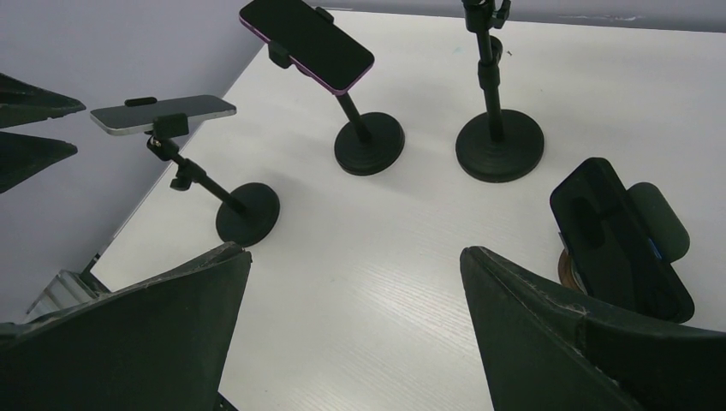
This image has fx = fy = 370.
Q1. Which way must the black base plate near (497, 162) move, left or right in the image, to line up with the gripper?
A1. Left

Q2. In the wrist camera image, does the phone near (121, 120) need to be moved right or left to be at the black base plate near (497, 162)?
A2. Right

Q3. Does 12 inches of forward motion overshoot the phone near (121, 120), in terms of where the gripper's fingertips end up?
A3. Yes

